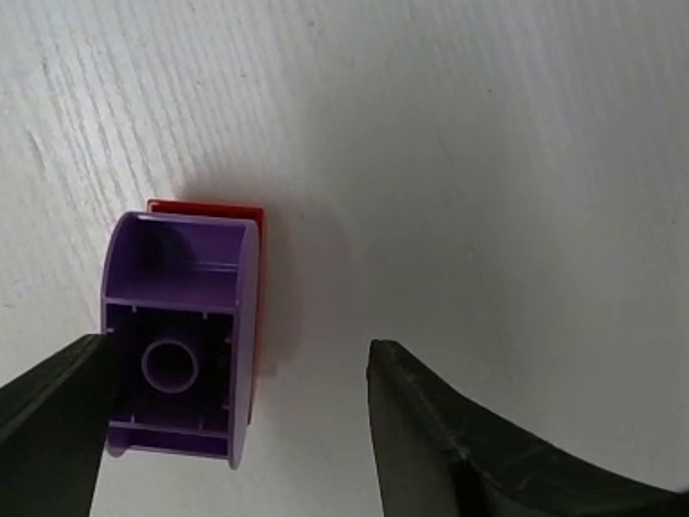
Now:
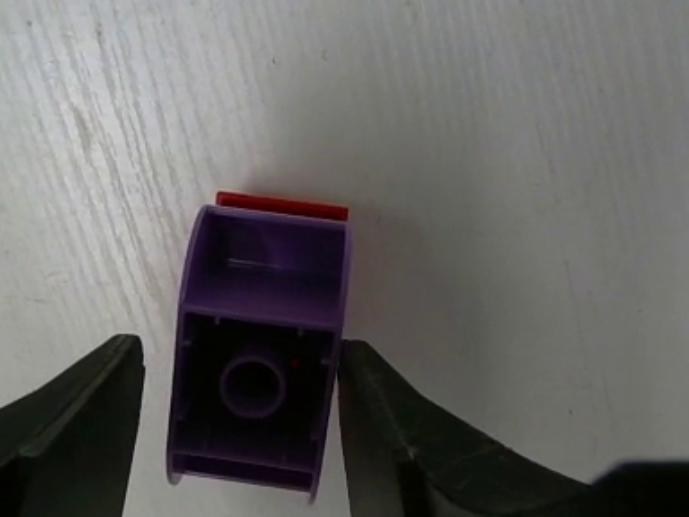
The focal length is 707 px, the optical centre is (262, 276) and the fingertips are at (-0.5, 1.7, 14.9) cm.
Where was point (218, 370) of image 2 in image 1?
[139, 353]
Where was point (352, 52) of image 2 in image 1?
[266, 70]
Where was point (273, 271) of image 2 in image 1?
[183, 265]
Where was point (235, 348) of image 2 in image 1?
[153, 333]
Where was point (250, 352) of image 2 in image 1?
[166, 336]
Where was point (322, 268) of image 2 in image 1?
[224, 260]
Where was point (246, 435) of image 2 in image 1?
[168, 408]
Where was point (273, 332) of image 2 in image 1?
[185, 318]
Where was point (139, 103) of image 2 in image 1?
[83, 125]
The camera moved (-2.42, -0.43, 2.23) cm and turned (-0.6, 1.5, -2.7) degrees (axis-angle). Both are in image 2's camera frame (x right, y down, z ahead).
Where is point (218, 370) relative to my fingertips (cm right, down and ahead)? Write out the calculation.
Match in image 1: (139, 353)
Lens distortion: small
Without the rotation = (139, 353) rotated by (0.6, -1.5, 2.7) degrees = (117, 340)
Parallax in x = 117 − 218 = -101 px
Pixels from centre = 117 − 262 = -145 px
Depth = (focal length × move right − pixels from centre × move ahead) / parallax = (707 × (-2.42) − (-145) × 2.23) / (-101) = (-1710.94 − (-323.35)) / (-101) = -1387.59 / (-101) = 13.7 cm
Right of the camera = (x − centre x) × depth / focal length = (218 − 262) × 13.7 / 707 = -0.9 cm
Down from the camera = (y − centre y) × depth / focal length = (370 − 276) × 13.7 / 707 = 1.8 cm
Offset = (right, down, depth) − fingertips = (-0.9, 1.8, 13.7) − (-0.5, 1.7, 14.9) = (-0.4, 0.1, -1.2) cm
Would the fingertips close on that exact spot? yes
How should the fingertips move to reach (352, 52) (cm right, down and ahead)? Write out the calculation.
Match in image 1: (266, 70)
Lens distortion: small
Without the rotation = (266, 70) rotated by (0.6, -1.5, 2.7) degrees = (257, 62)
Parallax in x = 257 − 352 = -95 px
Pixels from centre = 257 − 262 = -5 px
Depth = (focal length × move right − pixels from centre × move ahead) / parallax = (707 × (-2.42) − (-5) × 2.23) / (-95) = (-1710.94 − (-11.15)) / (-95) = -1699.79 / (-95) = 17.9 cm
Right of the camera = (x − centre x) × depth / focal length = (352 − 262) × 17.9 / 707 = 2.3 cm
Down from the camera = (y − centre y) × depth / focal length = (52 − 276) × 17.9 / 707 = -5.7 cm
Offset = (right, down, depth) − fingertips = (2.3, -5.7, 17.9) − (-0.5, 1.7, 14.9) = (2.8, -7.4, 3.0) cm
Would the fingertips close on that exact spot? no
